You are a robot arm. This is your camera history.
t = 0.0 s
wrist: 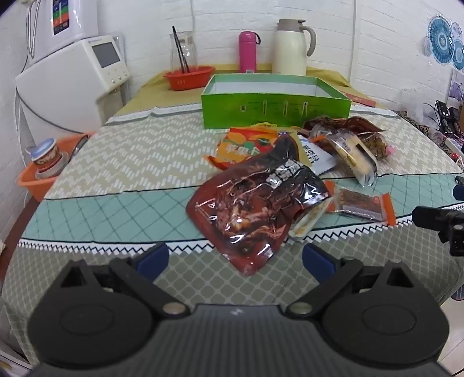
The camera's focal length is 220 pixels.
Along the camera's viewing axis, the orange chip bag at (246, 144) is 0.272 meters out.
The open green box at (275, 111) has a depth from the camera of 0.362 meters.
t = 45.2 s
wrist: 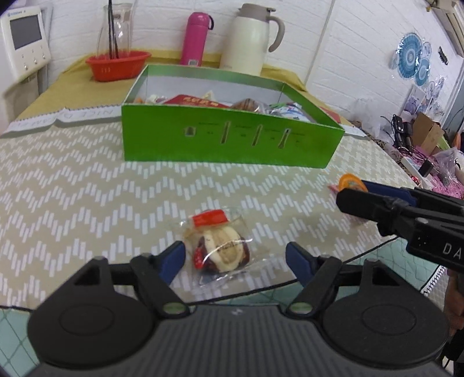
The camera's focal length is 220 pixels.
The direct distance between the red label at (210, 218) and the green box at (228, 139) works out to 0.108 meters.
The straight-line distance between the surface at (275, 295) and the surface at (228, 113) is 0.174 meters.
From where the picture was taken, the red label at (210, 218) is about 0.160 meters away.
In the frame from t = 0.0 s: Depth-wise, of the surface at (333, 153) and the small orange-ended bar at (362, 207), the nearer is the small orange-ended bar at (362, 207).
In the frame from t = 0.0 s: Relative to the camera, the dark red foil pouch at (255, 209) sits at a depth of 0.206 meters.
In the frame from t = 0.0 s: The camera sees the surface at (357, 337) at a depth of 0.040 meters.
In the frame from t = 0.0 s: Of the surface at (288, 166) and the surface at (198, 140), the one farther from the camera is the surface at (198, 140).
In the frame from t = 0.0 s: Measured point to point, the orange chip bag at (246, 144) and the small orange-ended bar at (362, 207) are 0.162 meters apart.
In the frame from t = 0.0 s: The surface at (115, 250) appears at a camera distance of 0.191 meters.
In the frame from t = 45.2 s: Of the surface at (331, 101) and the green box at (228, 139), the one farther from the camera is the surface at (331, 101).
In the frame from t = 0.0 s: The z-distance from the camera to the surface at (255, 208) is 0.206 meters.
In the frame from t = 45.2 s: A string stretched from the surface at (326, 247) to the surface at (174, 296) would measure 0.172 meters.
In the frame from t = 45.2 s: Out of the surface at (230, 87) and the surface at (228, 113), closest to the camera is the surface at (228, 113).
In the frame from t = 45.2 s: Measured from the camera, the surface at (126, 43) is 0.400 meters away.
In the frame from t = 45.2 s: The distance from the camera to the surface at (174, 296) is 0.066 meters.
